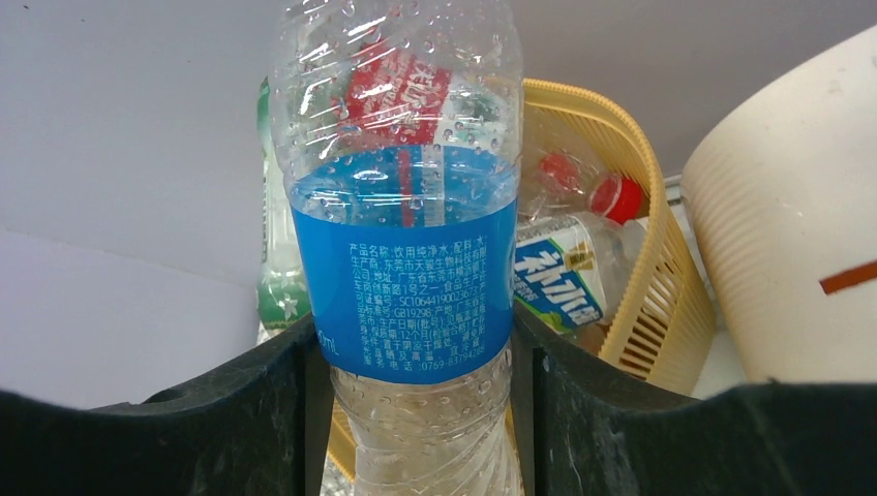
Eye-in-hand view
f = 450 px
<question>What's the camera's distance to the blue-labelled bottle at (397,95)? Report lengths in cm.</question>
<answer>Estimated at 9.5 centimetres.</answer>
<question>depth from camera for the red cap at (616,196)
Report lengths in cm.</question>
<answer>Looks like 26.0 centimetres.</answer>
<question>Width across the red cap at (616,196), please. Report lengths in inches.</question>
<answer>The red cap at (616,196): about 1.1 inches.</answer>
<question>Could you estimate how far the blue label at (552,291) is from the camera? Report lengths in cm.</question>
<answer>Maybe 23.5 centimetres.</answer>
